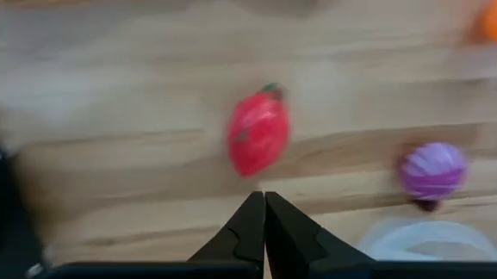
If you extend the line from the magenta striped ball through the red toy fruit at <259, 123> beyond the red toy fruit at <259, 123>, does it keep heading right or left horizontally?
left
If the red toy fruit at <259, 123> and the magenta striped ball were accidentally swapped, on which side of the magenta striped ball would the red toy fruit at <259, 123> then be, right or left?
right
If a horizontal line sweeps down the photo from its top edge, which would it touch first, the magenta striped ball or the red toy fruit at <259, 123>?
the red toy fruit
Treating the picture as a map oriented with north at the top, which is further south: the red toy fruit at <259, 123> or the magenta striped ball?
the magenta striped ball
